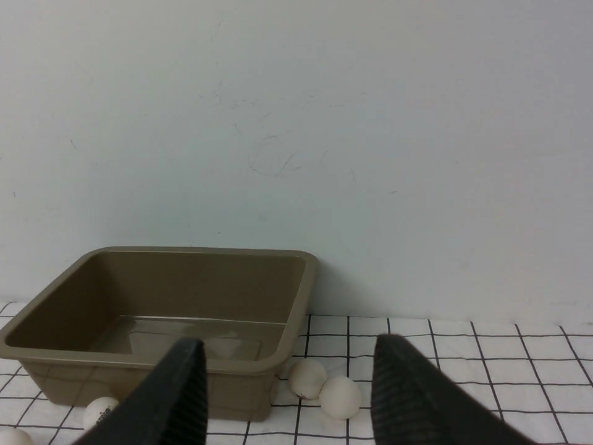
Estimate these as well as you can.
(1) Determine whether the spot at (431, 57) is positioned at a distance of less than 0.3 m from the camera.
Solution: No.
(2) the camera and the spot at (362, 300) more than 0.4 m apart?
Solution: Yes.
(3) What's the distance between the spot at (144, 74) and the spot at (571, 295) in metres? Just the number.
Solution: 0.545
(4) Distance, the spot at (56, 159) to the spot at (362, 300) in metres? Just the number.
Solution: 0.422
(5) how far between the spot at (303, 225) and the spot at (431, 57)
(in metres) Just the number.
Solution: 0.236
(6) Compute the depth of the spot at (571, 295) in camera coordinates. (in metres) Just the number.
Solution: 0.657
